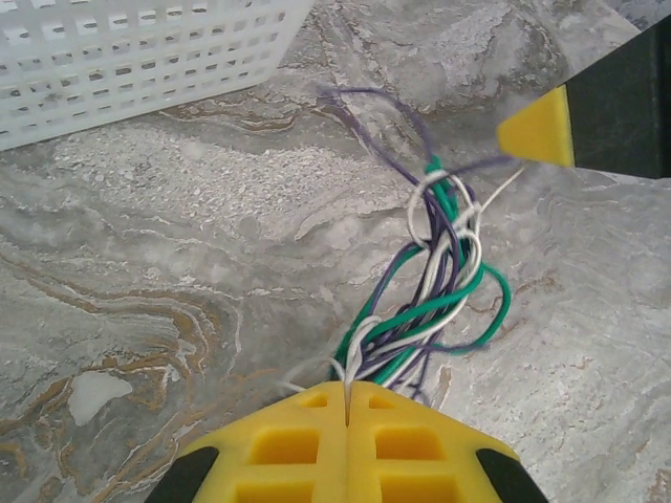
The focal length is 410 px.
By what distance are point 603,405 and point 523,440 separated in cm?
5.6

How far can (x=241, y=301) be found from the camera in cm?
19.0

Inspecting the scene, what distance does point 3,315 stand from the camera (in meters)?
0.162

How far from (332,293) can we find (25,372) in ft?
0.422

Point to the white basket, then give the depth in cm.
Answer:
[136, 53], 16.7 cm

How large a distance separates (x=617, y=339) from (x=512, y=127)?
14.2 centimetres

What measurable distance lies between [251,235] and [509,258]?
15.0 cm

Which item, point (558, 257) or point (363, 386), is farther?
point (558, 257)

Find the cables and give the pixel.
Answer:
(439, 276)

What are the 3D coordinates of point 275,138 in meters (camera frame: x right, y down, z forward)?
(-0.038, -0.066, 0.238)

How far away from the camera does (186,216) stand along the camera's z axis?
0.202 meters

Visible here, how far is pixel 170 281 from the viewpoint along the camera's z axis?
18.5 centimetres

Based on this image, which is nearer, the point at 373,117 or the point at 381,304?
the point at 381,304

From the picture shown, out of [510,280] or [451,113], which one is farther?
[451,113]

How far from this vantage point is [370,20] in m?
0.315

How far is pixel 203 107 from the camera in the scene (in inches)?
9.27

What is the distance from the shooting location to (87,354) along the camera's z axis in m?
0.163

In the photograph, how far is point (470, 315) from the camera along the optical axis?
21.9 cm

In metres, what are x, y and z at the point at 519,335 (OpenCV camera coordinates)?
(0.097, 0.045, 0.221)
